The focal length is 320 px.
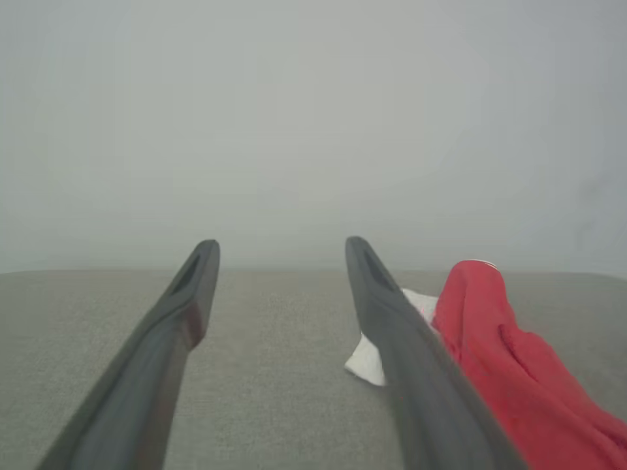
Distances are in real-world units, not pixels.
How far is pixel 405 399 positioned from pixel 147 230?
0.61 meters

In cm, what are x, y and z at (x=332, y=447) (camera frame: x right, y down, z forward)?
(1.4, 15.6, 23.7)

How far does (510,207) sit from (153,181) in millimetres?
714

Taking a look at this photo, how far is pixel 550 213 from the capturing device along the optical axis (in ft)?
2.36

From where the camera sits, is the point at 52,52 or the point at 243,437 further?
the point at 52,52

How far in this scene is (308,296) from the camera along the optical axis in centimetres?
41.1

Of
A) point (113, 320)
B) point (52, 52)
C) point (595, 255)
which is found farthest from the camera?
point (595, 255)

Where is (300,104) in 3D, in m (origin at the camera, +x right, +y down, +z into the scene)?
(-0.023, -0.221, 0.532)

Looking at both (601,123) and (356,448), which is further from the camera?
(601,123)

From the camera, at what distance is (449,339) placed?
28.7 cm

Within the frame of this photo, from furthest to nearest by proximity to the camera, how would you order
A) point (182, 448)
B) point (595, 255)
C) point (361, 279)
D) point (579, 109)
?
1. point (595, 255)
2. point (579, 109)
3. point (182, 448)
4. point (361, 279)

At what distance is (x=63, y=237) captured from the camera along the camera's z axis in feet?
1.84

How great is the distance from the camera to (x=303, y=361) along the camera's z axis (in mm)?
306

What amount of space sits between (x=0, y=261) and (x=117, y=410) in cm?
75.2

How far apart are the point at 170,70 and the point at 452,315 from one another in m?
0.52

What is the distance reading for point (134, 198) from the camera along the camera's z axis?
1.808 feet

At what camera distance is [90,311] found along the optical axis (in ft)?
1.13

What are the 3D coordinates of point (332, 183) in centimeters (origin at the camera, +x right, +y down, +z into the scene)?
(3.6, -9.7, 60.1)

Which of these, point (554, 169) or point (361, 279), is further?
point (554, 169)

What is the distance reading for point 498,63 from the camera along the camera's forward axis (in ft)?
1.84

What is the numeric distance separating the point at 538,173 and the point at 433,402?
0.77 m

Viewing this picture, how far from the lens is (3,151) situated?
482 millimetres

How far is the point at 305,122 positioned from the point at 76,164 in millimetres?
396
